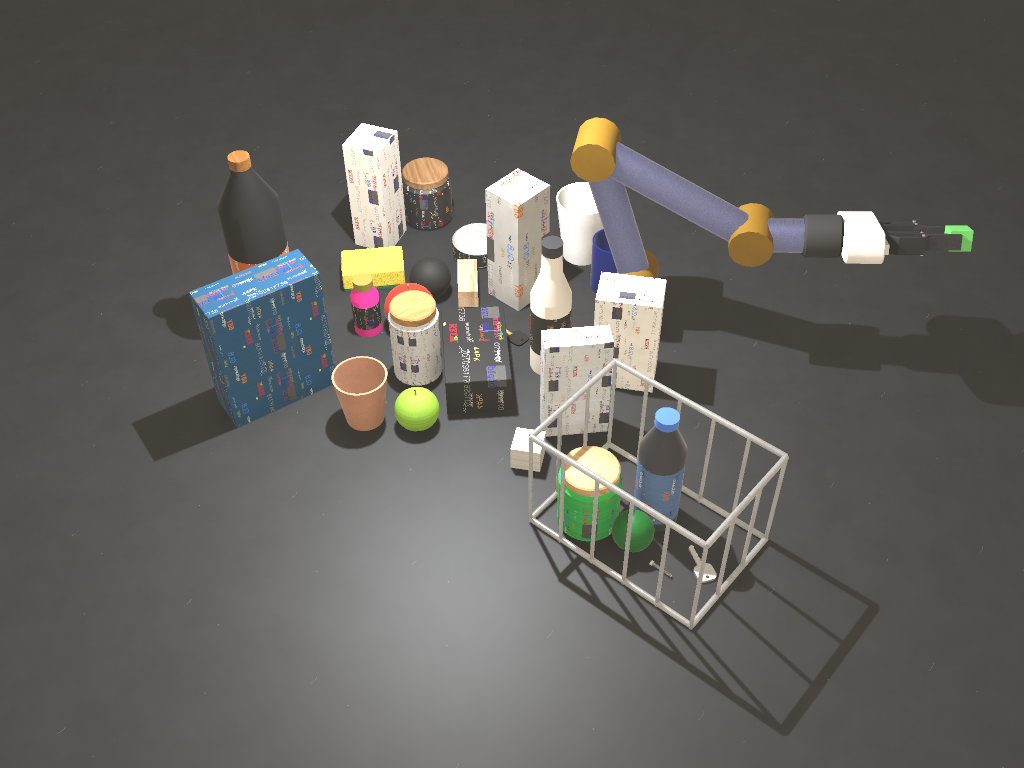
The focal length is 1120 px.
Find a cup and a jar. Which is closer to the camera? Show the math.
Cup: pixel (360, 381), depth ~ 162.1 cm
Jar: pixel (427, 193), depth ~ 188.4 cm
Comparison: 162.1 < 188.4
Closer to the camera: cup
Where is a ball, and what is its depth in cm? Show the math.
Pixel: (431, 275)
Edges: (415, 264), (448, 286)
Size in the image = sqrt((448 - 415)**2 + (286 - 264)**2) = 40 px
Physical size ~ 6.3 cm
Depth = focal length * physical size / size in the image = 1120 * 6.3 / 40 = 176.4 cm
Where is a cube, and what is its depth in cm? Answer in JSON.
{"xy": [522, 450], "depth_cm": 153.0}
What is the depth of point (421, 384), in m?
1.667
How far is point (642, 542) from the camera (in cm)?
142.6
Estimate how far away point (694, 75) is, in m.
2.301
